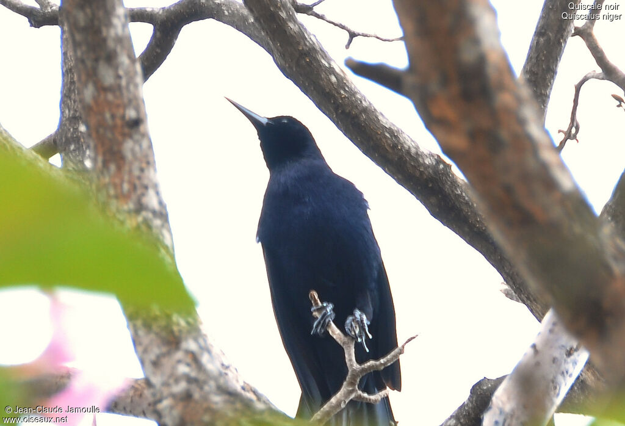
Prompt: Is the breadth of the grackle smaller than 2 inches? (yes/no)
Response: no

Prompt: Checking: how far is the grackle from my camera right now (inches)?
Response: approximately 24.3 inches

